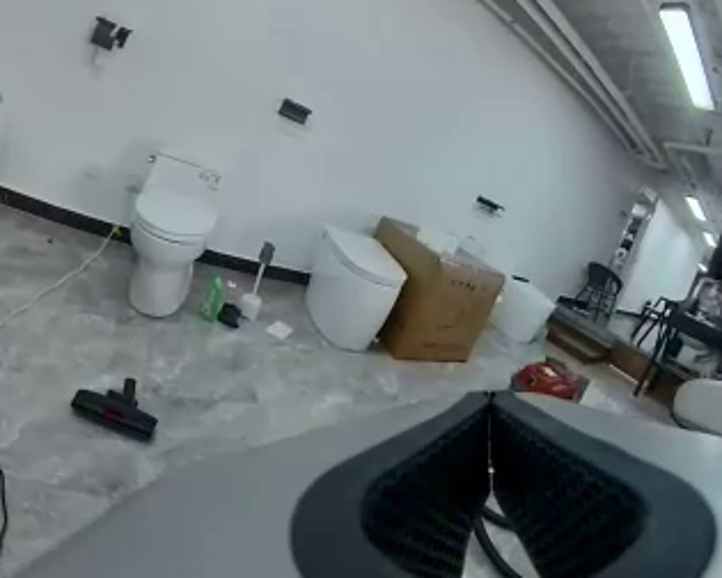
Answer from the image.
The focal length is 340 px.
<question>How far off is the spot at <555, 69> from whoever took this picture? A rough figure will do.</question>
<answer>roughly 2.4 m</answer>
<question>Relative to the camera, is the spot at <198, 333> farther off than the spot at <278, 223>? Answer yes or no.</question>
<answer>no</answer>
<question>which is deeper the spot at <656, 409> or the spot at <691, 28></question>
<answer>the spot at <656, 409></answer>
